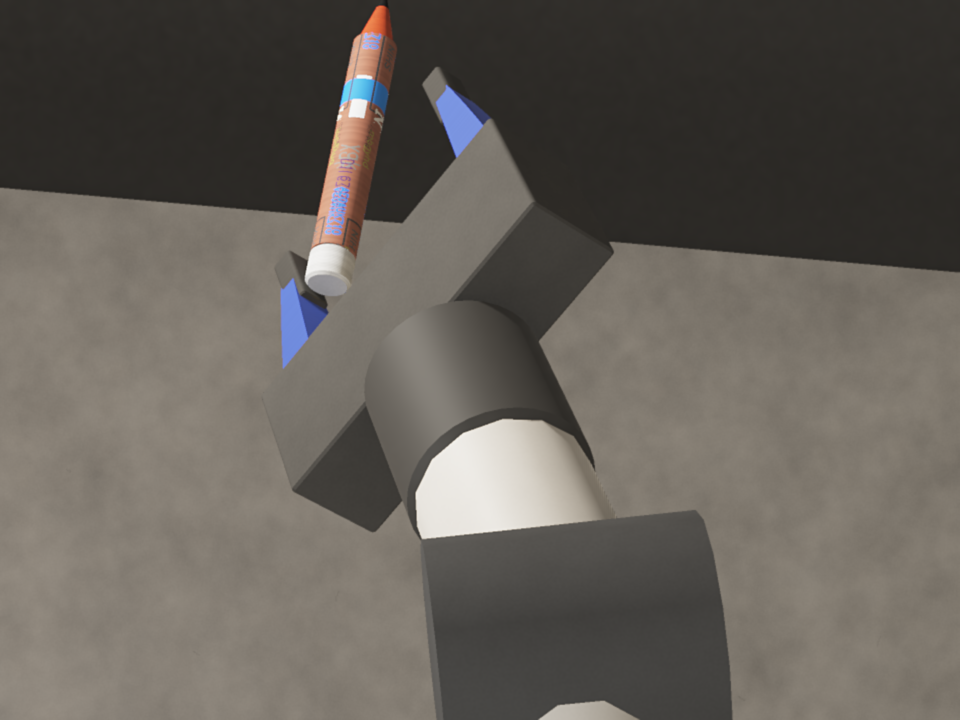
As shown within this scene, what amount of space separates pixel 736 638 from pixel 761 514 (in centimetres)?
8.7

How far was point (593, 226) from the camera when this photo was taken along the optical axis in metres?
0.849

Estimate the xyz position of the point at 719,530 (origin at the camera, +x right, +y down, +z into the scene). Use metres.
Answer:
(0.164, 0.117, 2.006)

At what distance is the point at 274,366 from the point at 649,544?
128.9 centimetres

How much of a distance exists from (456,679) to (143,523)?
1.297 meters

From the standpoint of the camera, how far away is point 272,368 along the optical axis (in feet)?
6.576

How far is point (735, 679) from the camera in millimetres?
1995

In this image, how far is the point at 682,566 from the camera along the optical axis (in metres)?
0.723

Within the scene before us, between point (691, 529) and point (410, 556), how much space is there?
1268 mm

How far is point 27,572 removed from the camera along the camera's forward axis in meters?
1.982

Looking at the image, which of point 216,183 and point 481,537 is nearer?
point 481,537

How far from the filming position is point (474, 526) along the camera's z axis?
76.1cm

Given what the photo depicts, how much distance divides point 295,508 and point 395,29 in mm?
632

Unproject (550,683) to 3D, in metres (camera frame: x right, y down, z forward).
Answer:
(0.017, 0.079, 0.713)

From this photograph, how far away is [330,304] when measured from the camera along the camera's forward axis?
2.011 meters

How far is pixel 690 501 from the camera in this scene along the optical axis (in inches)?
79.02

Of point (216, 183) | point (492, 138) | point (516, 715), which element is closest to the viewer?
point (516, 715)

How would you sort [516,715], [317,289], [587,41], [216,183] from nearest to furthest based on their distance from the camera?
1. [516,715]
2. [317,289]
3. [587,41]
4. [216,183]

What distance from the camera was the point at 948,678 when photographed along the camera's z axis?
2.002 metres

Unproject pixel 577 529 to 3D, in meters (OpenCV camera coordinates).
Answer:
(0.025, 0.043, 0.740)

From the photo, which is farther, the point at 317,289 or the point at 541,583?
the point at 317,289

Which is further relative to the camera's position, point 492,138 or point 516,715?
point 492,138

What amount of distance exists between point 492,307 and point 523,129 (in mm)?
822
